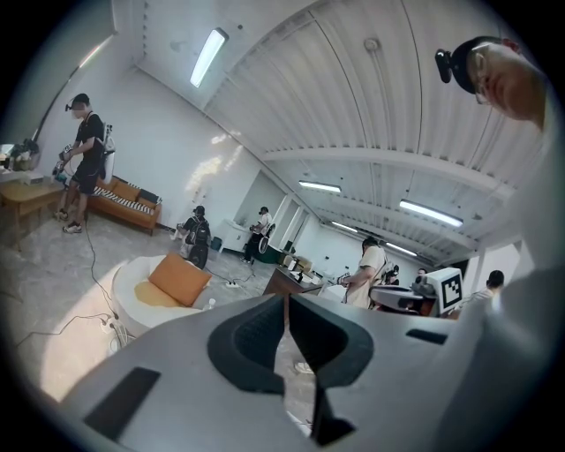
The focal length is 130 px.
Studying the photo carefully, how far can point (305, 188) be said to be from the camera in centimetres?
435.3

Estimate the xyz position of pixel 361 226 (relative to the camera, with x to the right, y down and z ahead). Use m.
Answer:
(2.707, -0.028, 4.314)

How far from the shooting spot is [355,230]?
4.45 meters

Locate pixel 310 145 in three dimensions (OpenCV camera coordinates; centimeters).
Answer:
(50.5, -161.4, 235.1)

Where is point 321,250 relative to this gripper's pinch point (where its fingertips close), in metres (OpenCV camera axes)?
(1.440, 0.847, 4.930)

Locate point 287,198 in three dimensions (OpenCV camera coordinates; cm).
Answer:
(10.3, -107.6, 484.9)

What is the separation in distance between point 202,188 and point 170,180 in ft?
2.45

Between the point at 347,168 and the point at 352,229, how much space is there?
272.0 centimetres

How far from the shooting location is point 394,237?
12.043ft

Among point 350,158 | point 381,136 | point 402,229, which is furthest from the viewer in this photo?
point 402,229

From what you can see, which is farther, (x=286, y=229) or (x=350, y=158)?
(x=286, y=229)

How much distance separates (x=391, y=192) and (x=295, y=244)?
4.04 metres

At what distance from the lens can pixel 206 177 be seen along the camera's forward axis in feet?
9.23

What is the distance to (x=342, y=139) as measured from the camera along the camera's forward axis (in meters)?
1.81

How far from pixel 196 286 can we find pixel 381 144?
9.433 feet

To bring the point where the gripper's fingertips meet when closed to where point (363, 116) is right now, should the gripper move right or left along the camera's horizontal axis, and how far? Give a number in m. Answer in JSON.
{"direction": "right", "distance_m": 0.984}

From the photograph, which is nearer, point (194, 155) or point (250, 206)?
point (194, 155)

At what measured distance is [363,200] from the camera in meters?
3.29

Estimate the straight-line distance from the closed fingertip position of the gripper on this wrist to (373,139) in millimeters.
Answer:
2285

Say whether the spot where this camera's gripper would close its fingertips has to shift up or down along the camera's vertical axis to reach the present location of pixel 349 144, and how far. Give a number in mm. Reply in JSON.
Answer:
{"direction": "up", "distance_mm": 1408}

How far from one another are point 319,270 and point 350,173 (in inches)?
142.97

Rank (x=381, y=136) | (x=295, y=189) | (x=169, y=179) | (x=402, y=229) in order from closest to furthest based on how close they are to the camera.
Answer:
1. (x=381, y=136)
2. (x=169, y=179)
3. (x=402, y=229)
4. (x=295, y=189)

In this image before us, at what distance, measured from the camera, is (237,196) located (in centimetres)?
352.2

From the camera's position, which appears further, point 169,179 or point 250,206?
point 250,206

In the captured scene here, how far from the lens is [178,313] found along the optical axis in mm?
774

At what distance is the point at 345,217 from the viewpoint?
15.518 ft

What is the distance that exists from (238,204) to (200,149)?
1715mm
